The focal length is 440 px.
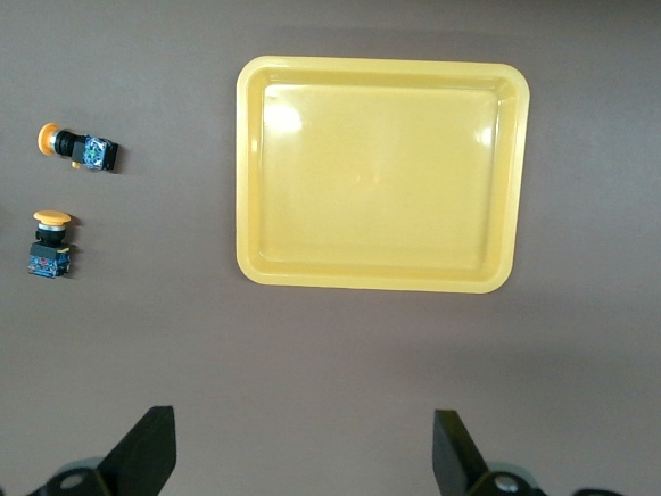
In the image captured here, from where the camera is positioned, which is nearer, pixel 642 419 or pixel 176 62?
pixel 176 62

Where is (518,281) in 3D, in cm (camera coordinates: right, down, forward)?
(23.9, 4.3, 55.4)

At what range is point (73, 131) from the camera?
0.554 meters

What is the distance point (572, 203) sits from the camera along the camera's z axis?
0.537m

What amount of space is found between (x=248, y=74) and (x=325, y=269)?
0.803 ft

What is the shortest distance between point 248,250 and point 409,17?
1.094 ft

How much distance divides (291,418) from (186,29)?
511 mm

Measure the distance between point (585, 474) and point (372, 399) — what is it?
1.027 feet

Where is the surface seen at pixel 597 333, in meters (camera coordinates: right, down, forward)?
(0.347, 0.112, 0.559)

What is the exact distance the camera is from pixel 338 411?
0.589m

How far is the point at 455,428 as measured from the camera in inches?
5.10

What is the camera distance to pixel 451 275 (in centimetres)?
54.8

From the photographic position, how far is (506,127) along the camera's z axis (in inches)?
20.42

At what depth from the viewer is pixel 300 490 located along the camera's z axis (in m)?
0.609

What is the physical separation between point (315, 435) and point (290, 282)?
22.3cm

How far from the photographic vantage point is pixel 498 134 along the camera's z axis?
0.528m

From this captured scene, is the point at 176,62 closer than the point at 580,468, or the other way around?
the point at 176,62

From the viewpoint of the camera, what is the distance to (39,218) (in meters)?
0.540

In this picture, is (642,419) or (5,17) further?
(642,419)

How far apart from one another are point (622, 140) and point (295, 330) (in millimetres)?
467

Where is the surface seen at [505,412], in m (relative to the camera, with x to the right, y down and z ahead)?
(0.235, 0.221, 0.578)
